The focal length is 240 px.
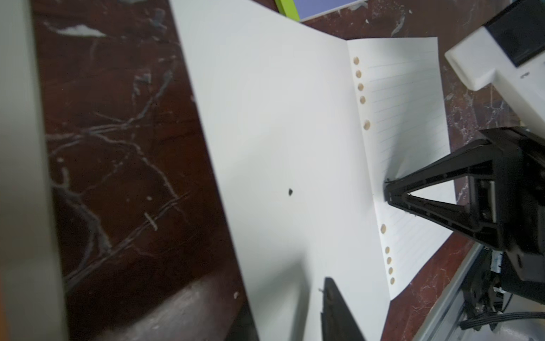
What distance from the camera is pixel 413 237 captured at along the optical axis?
232 mm

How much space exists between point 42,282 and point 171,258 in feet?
0.14

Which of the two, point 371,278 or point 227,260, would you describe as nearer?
point 227,260

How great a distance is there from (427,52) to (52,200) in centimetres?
31.9

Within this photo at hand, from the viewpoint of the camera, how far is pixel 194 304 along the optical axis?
0.423 ft

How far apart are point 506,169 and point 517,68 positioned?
0.06 metres

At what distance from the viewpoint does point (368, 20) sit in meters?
0.19

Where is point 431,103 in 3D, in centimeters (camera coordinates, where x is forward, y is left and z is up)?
(24.5, -17.8, 6.9)

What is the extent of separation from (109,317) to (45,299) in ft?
0.08

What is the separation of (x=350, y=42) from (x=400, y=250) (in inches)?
7.13

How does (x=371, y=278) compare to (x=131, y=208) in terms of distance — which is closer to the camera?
(x=131, y=208)

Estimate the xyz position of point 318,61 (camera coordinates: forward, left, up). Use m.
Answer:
(0.159, -0.032, 0.071)

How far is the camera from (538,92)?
0.12 m

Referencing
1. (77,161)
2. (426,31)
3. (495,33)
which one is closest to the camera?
(77,161)

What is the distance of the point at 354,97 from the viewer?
0.18m

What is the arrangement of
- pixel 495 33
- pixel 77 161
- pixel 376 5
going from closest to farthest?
pixel 77 161 < pixel 495 33 < pixel 376 5

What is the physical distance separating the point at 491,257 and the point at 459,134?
7.11 inches

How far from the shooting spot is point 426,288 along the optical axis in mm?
253

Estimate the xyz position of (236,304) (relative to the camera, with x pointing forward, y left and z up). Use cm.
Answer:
(14.0, 2.0, -7.0)

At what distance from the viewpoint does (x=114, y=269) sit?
111mm

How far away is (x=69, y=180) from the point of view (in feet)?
0.33

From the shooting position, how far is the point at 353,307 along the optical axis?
0.18 meters

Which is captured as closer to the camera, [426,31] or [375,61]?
[375,61]
